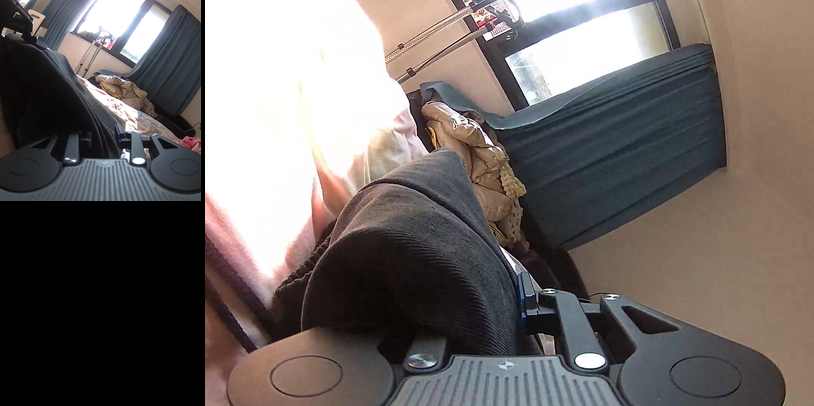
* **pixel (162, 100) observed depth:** 5.5ft
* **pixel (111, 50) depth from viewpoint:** 5.7ft
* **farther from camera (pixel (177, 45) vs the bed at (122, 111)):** Pixel (177, 45)
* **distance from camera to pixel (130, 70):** 5.5ft
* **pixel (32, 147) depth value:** 0.2ft
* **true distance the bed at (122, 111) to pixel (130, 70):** 4.2ft
